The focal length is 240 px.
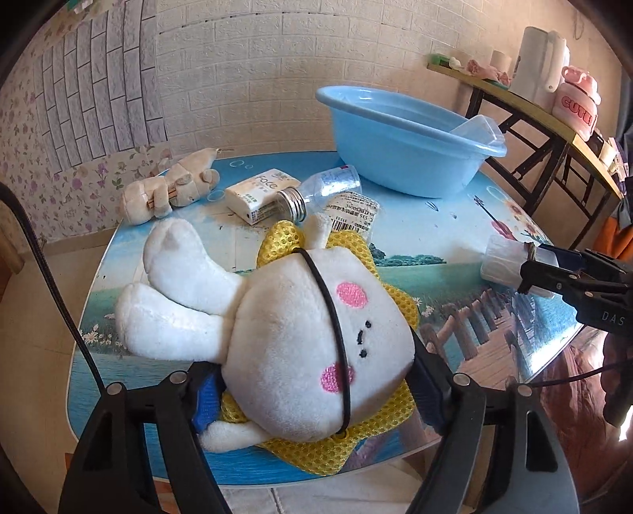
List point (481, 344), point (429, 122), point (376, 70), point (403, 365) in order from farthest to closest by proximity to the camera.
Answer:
point (376, 70)
point (429, 122)
point (481, 344)
point (403, 365)

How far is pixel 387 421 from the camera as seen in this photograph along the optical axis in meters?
0.09

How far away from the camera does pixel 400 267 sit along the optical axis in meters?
0.19

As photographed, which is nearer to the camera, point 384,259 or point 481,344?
point 481,344

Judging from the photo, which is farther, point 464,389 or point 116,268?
point 116,268

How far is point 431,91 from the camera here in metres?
0.64

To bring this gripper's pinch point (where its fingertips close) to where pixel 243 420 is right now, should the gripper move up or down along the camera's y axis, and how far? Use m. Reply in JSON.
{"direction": "down", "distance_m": 0.024}

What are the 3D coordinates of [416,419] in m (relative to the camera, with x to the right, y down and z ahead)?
(0.057, 0.089, 0.110)

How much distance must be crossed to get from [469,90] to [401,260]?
3.105 ft

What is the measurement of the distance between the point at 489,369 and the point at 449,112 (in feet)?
1.26

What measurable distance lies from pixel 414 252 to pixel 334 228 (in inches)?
3.14

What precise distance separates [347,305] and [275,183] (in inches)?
6.59

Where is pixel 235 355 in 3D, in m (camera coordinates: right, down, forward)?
(-0.028, 0.031, 0.076)

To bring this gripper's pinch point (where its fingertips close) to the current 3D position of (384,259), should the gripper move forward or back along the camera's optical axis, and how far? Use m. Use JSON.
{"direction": "forward", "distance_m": 0.060}

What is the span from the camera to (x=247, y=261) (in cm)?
18.1

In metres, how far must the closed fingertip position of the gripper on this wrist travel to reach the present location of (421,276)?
0.10

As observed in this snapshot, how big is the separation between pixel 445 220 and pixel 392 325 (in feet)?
0.66

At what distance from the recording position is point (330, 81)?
60.2 cm

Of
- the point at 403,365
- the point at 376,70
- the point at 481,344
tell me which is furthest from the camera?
the point at 376,70

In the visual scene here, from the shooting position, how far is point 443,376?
0.232 feet

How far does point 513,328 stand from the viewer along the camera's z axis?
0.492 ft

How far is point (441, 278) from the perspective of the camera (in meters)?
0.18

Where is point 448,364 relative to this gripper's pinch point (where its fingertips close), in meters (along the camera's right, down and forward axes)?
(0.086, 0.031, 0.002)

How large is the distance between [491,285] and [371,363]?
6.86 inches

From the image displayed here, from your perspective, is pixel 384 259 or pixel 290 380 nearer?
pixel 290 380

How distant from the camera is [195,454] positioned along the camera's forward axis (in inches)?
1.61

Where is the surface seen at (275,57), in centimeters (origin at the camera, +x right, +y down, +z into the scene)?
(-12.3, -61.2, 51.4)
